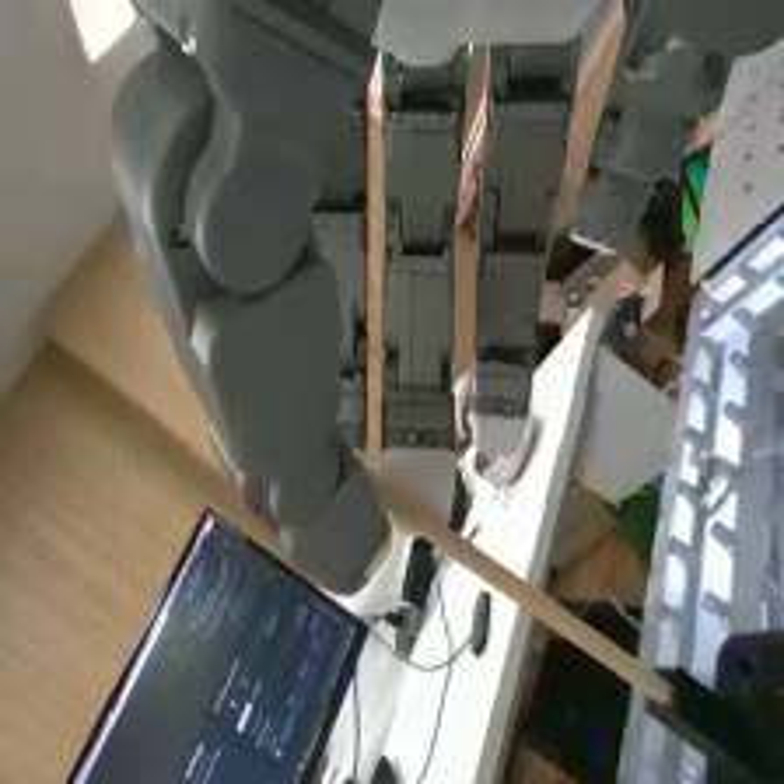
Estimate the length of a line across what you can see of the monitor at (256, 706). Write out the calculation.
Physical size: about 32.3 cm
Endpoints: (140, 647), (324, 741)
Apparent size = sqrt((324 - 140)^2 + (741 - 647)^2) = 207 px
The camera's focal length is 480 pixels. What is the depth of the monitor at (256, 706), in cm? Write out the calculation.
Depth = focal length * physical size / apparent size = 480 * 32.3 / 207 = 74.9 cm
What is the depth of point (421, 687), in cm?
69.8
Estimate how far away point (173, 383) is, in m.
2.475
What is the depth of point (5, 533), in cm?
234.8
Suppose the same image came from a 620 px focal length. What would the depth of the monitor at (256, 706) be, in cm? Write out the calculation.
Depth = focal length * physical size / apparent size = 620 * 32.3 / 207 = 96.7 cm
